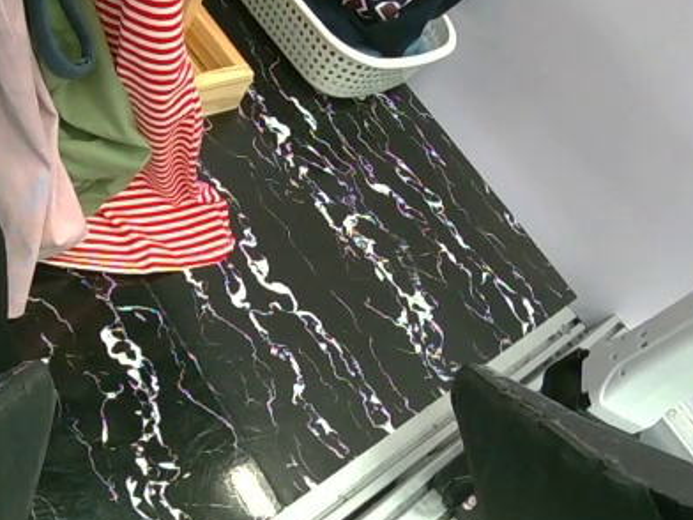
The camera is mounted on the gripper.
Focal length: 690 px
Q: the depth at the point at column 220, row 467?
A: 53.5cm
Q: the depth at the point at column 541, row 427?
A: 11.0cm
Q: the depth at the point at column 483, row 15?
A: 90.3cm
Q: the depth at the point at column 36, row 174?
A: 46.6cm
